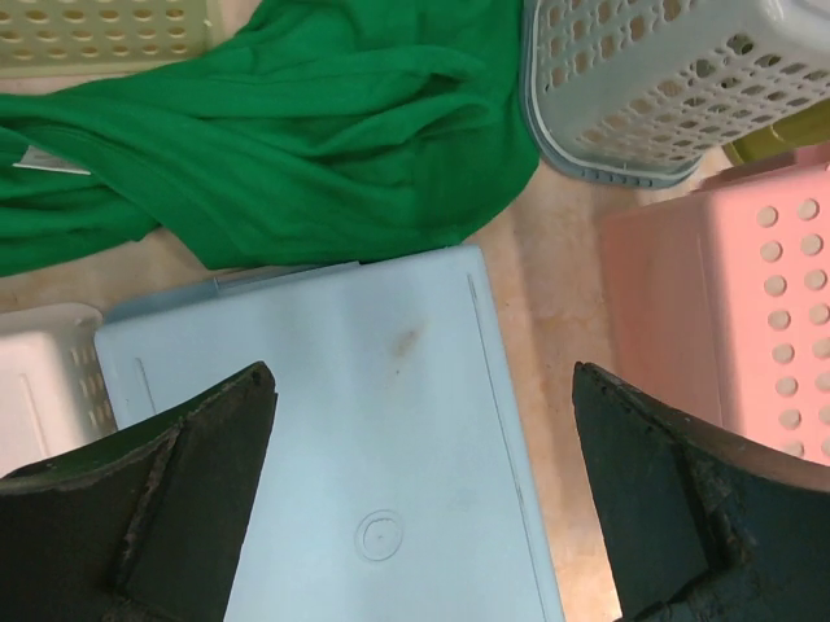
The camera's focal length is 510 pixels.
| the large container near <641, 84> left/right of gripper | Right |
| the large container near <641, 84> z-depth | 12.3 in |
